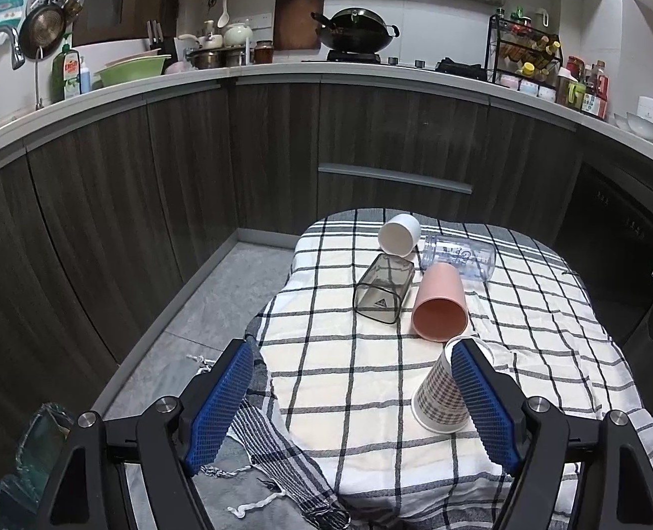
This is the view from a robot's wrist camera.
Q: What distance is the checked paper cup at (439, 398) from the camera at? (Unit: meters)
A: Approx. 0.257 m.
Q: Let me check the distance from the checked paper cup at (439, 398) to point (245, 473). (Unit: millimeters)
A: Approx. 188 mm.
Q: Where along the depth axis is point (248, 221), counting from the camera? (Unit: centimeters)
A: Approx. 137.3 cm.
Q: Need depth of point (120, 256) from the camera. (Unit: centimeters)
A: Approx. 71.9 cm.
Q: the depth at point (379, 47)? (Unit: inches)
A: Approx. 41.2 in.
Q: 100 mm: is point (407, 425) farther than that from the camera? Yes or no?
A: Yes.
